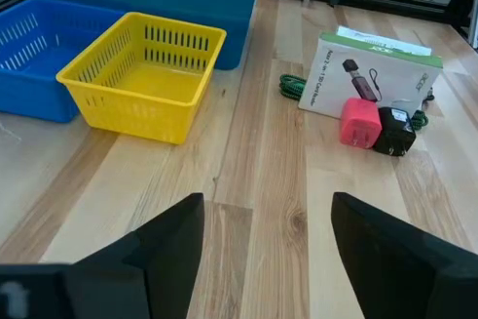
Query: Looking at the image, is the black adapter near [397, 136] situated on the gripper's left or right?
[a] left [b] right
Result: b
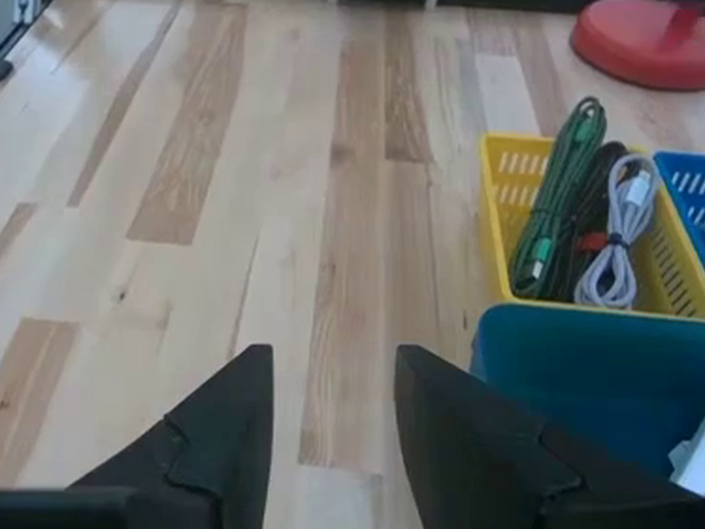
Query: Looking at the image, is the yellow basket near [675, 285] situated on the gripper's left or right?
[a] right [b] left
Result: a
